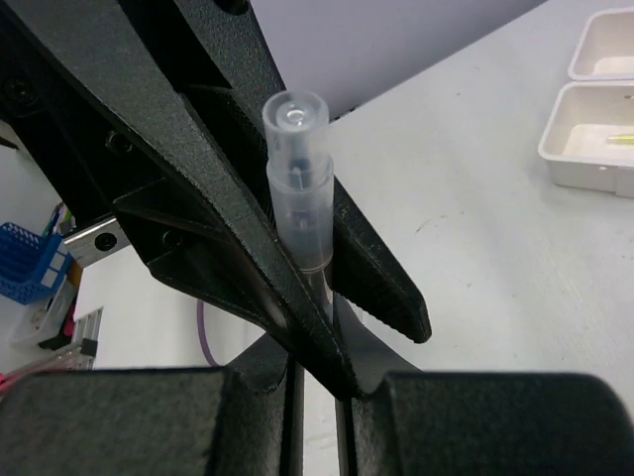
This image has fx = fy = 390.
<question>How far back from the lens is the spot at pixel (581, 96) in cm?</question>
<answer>40 centimetres</answer>
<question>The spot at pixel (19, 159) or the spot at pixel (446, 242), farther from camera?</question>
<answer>the spot at pixel (19, 159)</answer>
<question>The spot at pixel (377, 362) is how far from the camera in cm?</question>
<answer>8 centimetres</answer>
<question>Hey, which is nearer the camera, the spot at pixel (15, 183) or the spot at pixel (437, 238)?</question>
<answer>the spot at pixel (437, 238)</answer>
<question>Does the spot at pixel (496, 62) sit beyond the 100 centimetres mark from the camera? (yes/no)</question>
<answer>no</answer>
